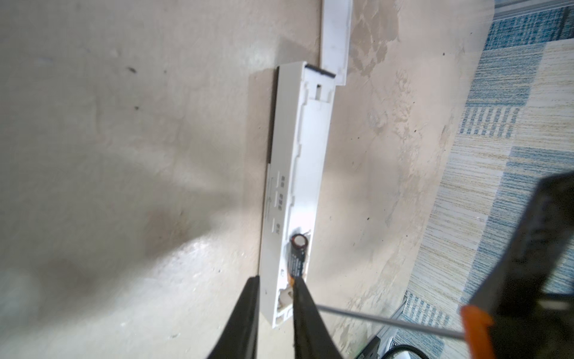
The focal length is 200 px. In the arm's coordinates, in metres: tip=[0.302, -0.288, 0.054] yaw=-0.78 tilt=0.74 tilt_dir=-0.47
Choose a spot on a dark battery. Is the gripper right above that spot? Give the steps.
Dark battery: at (298, 256)
Going straight down, the gripper lands at: (232, 250)
Error right in the image: about 0.030 m
Error up in the image: about -0.004 m
Image right, in the arm's axes = (cos(yaw), sin(yaw)) = (cos(-0.78), sin(-0.78)) = (0.711, -0.703)
Image up, in the arm's axes = (-sin(yaw), cos(yaw)) = (0.703, 0.711)
Move = error right * image right + error up * image up = 0.030 * (0.711, -0.703) + (-0.004) * (0.703, 0.711) = (0.019, -0.024) m
Goal = tip + move = (0.302, -0.288) + (0.019, -0.024) = (0.321, -0.312) m
Length of the move = sqrt(0.019^2 + (-0.024)^2) = 0.031 m
Lined up (within 0.02 m)? 0.031 >= 0.02, so no
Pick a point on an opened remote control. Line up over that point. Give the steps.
Opened remote control: at (308, 148)
Going straight down, the gripper lands at: (232, 250)
Error right in the image: about 0.035 m
Error up in the image: about 0.057 m
Image right, in the arm's axes = (cos(yaw), sin(yaw)) = (cos(-0.78), sin(-0.78)) = (0.711, -0.703)
Image up, in the arm's axes = (-sin(yaw), cos(yaw)) = (0.703, 0.711)
Move = error right * image right + error up * image up = 0.035 * (0.711, -0.703) + 0.057 * (0.703, 0.711) = (0.065, 0.016) m
Goal = tip + move = (0.302, -0.288) + (0.065, 0.016) = (0.367, -0.272) m
Length of the move = sqrt(0.065^2 + 0.016^2) = 0.067 m
Lined up to begin with (within 0.02 m)? 0.067 >= 0.02, so no
